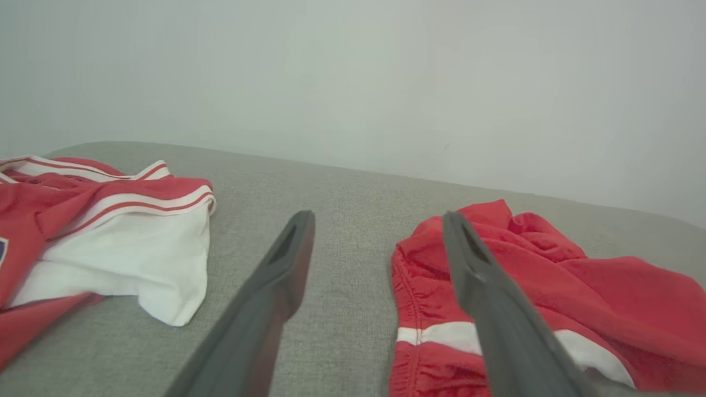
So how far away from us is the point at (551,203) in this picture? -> 45.9 cm
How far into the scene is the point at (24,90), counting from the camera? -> 56.6 cm
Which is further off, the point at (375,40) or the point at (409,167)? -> the point at (409,167)
